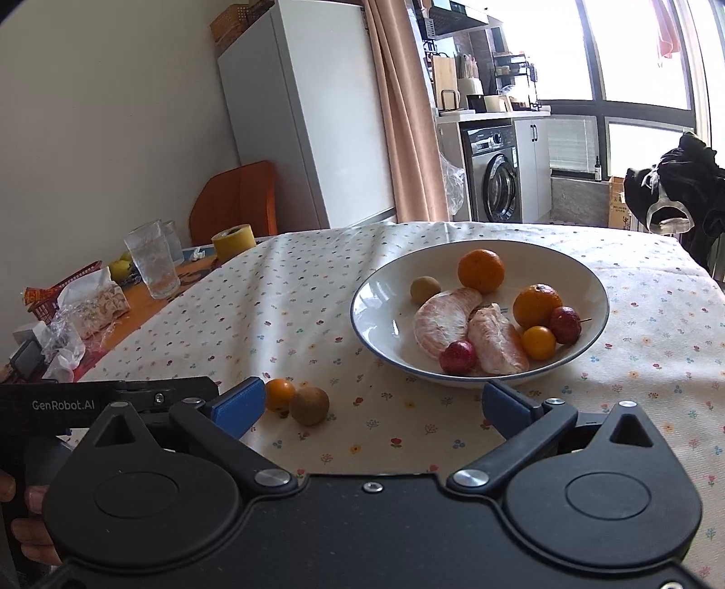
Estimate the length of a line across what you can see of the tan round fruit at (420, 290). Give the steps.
Actual size ≈ 2.8 cm
Edge pixels: (411, 297), (436, 280)
Size in the image = √((436 − 411)² + (297 − 280)²) = 30 px
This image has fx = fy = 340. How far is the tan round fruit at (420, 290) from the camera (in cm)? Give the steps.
Distance from the camera = focal length × actual size ÷ size in the image = 340 × 2.8 ÷ 30 = 31.7 cm
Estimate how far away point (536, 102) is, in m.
2.102
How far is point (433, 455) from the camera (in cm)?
17.7
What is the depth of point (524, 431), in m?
0.072
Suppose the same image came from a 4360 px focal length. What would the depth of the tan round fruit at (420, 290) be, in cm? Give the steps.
Distance from the camera = focal length × actual size ÷ size in the image = 4360 × 2.8 ÷ 30 = 406.9 cm
